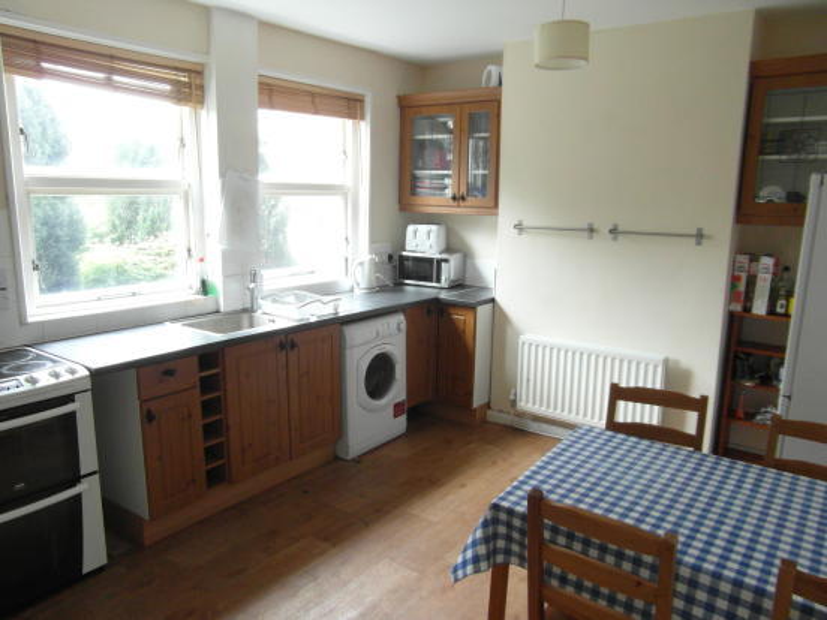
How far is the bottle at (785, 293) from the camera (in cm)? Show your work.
Opposite edges: (786, 265), (782, 315)
True span ≈ 28.5 cm
Span in pixels = √((786 − 782)² + (315 − 265)²) = 50 px
Focal length ≈ 570 px
Depth = focal length × true span / span in pixels = 570 × 28.5 / 50 = 324.9 cm
